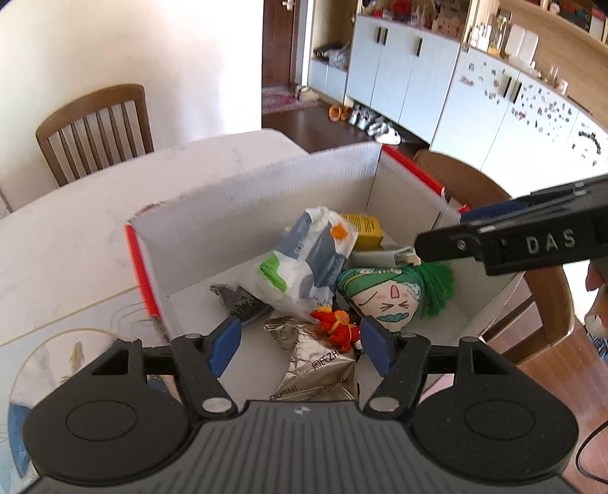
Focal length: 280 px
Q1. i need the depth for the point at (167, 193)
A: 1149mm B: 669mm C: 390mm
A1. C: 390mm

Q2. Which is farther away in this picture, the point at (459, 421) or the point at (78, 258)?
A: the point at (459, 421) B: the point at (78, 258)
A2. B: the point at (78, 258)

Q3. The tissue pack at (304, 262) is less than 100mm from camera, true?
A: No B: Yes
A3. A: No

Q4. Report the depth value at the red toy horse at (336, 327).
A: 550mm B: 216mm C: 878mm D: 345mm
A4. B: 216mm

